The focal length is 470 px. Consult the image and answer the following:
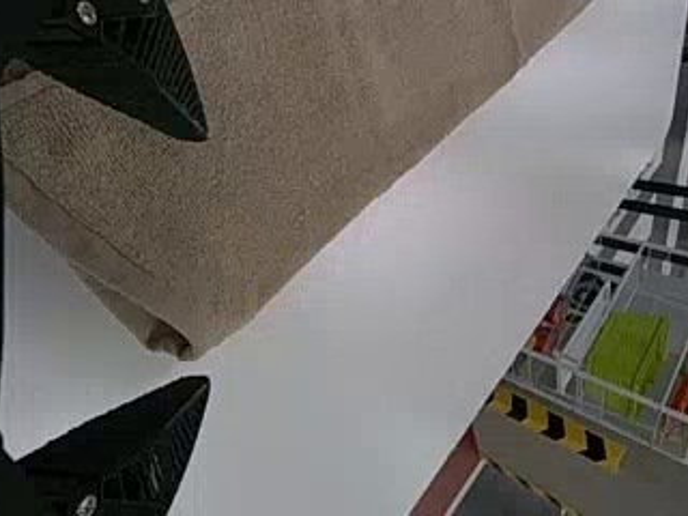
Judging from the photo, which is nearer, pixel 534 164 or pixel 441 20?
pixel 441 20

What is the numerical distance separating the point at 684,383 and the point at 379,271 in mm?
1493

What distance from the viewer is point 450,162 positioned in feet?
1.363

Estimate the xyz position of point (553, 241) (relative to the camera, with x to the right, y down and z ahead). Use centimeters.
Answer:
(30.0, -2.3, 63.9)

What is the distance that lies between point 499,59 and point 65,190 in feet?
1.160

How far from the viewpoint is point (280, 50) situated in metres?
0.260

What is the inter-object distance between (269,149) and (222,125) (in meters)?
0.031

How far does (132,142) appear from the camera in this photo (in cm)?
21.6

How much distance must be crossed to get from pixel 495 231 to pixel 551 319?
55.39 inches

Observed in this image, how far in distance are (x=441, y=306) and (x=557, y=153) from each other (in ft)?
0.897

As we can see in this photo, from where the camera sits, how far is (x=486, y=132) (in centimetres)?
44.6

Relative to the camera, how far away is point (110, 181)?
0.213 m

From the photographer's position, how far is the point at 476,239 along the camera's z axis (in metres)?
0.485

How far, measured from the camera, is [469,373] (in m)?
0.551

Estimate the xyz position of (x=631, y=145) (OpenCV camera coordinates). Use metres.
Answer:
(0.512, -0.202, 0.778)

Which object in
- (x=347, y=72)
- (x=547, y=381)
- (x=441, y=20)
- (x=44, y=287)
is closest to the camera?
(x=44, y=287)

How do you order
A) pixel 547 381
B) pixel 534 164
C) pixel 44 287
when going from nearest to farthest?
pixel 44 287, pixel 534 164, pixel 547 381

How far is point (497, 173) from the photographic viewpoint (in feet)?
1.574

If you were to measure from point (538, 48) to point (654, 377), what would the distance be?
1.591 m

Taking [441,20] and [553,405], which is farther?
[553,405]

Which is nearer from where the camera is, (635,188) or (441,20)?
(441,20)

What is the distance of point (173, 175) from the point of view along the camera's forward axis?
0.231m

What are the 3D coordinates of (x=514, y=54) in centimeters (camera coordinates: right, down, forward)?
(15.9, -18.9, 41.6)
